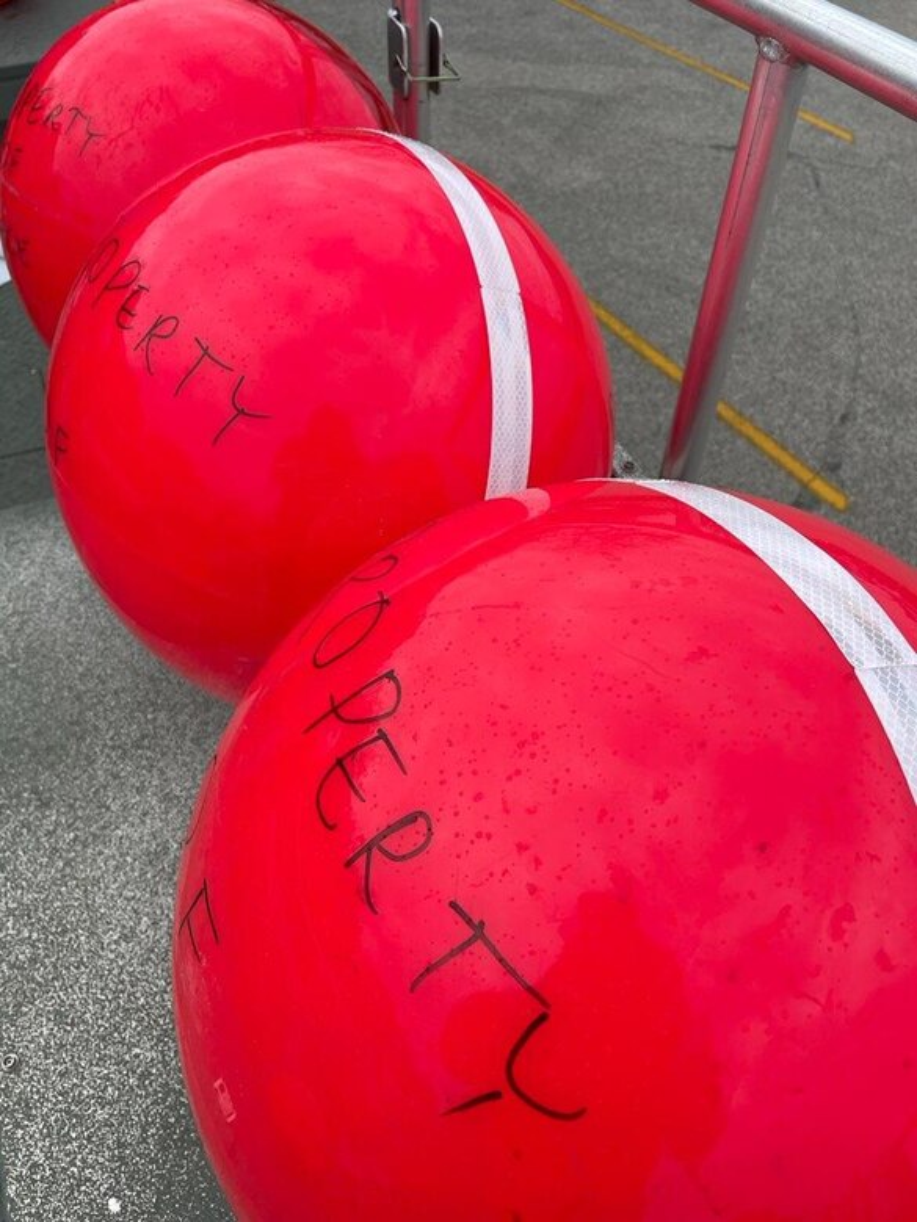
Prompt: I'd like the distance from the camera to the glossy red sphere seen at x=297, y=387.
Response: ~183.1 centimetres

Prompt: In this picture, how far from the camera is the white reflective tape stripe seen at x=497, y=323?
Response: ~187.5 centimetres

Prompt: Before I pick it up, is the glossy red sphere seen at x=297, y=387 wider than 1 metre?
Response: nope

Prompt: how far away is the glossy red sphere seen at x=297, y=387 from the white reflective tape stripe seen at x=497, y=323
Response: ~21.9 centimetres

